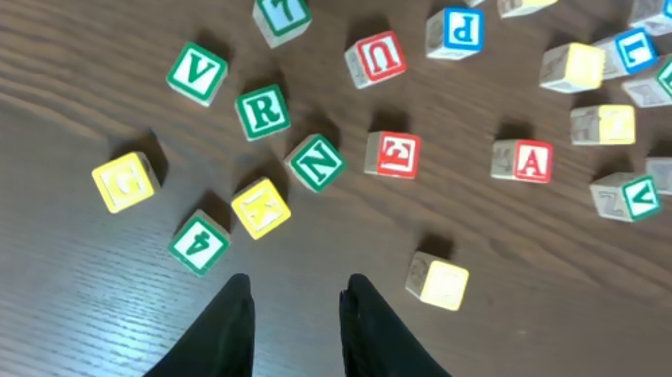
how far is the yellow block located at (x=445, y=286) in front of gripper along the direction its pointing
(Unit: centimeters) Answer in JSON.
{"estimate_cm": 16.2}
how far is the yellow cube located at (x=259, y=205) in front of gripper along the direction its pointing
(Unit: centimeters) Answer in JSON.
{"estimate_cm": 17.2}
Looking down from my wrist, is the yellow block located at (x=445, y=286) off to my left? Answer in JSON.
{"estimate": false}
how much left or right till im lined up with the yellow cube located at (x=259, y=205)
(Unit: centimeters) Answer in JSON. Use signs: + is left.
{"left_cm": 2.3}
